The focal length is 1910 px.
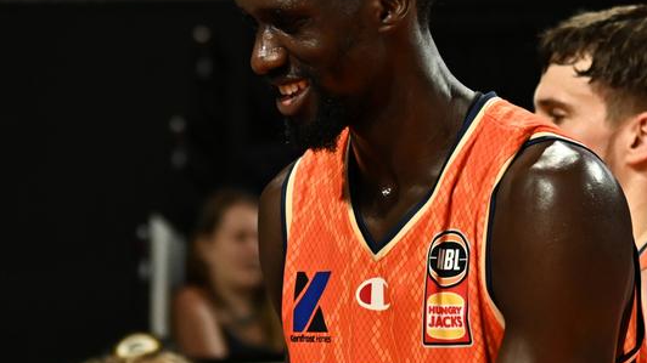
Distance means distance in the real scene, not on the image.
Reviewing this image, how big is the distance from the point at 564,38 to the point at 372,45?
3.46 ft

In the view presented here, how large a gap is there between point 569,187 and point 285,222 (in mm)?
516

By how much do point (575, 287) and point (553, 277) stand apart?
1.1 inches

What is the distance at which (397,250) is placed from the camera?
2531 millimetres

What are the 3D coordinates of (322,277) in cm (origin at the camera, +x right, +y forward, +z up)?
(0, 262, -13)

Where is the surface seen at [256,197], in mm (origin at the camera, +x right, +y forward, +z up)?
(-310, 8760, -73)

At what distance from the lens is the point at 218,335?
7656 mm

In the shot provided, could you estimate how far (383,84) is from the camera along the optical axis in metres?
2.57

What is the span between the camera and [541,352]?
93.2 inches

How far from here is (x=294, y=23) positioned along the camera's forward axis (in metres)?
2.50

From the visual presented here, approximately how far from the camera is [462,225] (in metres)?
2.48

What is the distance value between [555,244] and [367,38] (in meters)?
0.38

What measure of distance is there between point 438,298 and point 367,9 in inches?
15.4

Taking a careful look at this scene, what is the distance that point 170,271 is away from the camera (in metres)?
8.11

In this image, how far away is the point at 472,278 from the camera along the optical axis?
2.45 metres

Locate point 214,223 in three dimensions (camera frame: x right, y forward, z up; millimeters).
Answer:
(-441, 7721, -173)

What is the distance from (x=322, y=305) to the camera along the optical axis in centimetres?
261

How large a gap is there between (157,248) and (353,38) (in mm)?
5475
